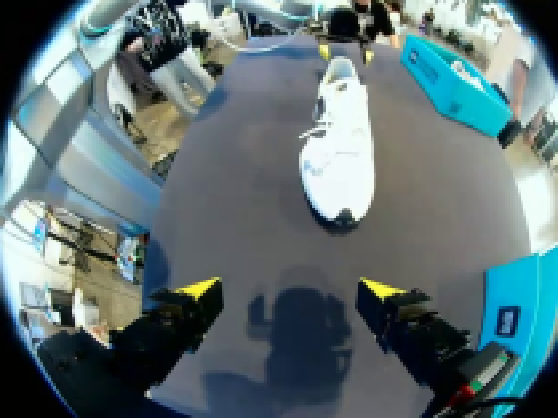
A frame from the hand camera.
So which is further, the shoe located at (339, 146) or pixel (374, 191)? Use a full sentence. Of the pair the shoe located at (339, 146) and pixel (374, 191), the one farther out is pixel (374, 191).
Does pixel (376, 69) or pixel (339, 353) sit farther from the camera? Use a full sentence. Comparing pixel (339, 353) and pixel (376, 69), the more distant object is pixel (376, 69).
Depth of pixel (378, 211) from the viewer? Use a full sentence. The camera is separated from pixel (378, 211) by 255 mm.
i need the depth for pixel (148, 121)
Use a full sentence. Pixel (148, 121) appears at a camera distance of 1854 mm.
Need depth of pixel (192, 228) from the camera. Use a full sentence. The distance from the camera to pixel (192, 228) comes out to 288 mm.
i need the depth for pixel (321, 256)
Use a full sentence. The scene depth at pixel (321, 256) is 244 mm.
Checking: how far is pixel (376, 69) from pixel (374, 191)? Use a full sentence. Measured in 3D, the distance from pixel (376, 69) to pixel (374, 191) is 471 mm.
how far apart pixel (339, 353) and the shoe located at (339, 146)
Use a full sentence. The actual distance between pixel (339, 353) and the shoe located at (339, 146) is close to 274 mm.
